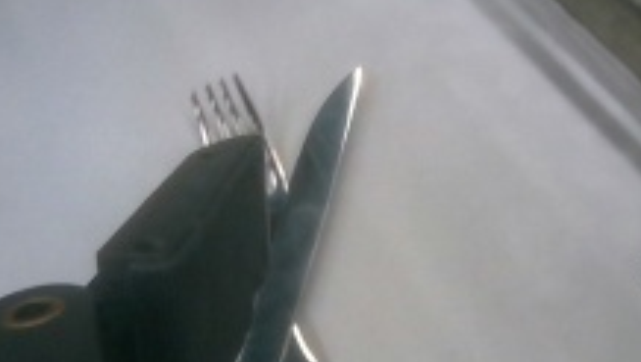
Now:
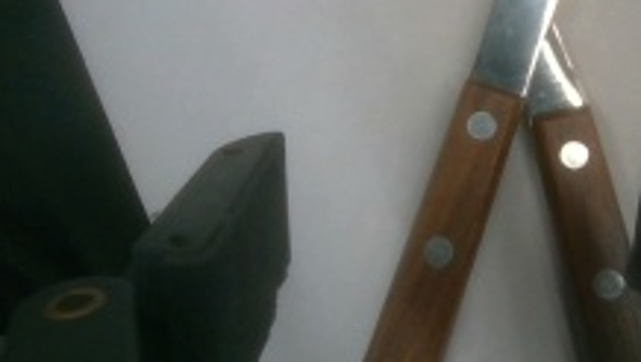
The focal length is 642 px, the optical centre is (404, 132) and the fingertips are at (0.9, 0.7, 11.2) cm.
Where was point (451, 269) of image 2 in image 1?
out of view
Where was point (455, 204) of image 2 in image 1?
out of view
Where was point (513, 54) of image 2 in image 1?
[268, 347]
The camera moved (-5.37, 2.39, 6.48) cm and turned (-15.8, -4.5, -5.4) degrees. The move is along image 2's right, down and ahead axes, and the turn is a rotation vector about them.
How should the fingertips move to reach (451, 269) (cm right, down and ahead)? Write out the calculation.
In image 1: out of view, so can't triangulate
Depth ≈ 13.5 cm
Right of the camera = (x − centre x) × depth ÷ focal length = (451 − 404) × 13.5 ÷ 642 = 1.0 cm
Down from the camera = (y − centre y) × depth ÷ focal length = (269 − 132) × 13.5 ÷ 642 = 2.9 cm
From the fingertips = (right, down, depth) − fingertips = (1.0, 2.9, 13.5) − (0.9, 0.7, 11.2) = (0.1, 2.2, 2.3) cm
Is that point where the fingertips would close? no
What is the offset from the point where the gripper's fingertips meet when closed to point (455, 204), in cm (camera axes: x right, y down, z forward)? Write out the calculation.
In image 1: out of view, so can't triangulate
Depth ≈ 13.7 cm
Right of the camera = (x − centre x) × depth ÷ focal length = (455 − 404) × 13.7 ÷ 642 = 1.1 cm
Down from the camera = (y − centre y) × depth ÷ focal length = (204 − 132) × 13.7 ÷ 642 = 1.5 cm
From the fingertips = (right, down, depth) − fingertips = (1.1, 1.5, 13.7) − (0.9, 0.7, 11.2) = (0.2, 0.8, 2.5) cm
Is that point where the fingertips would close? no
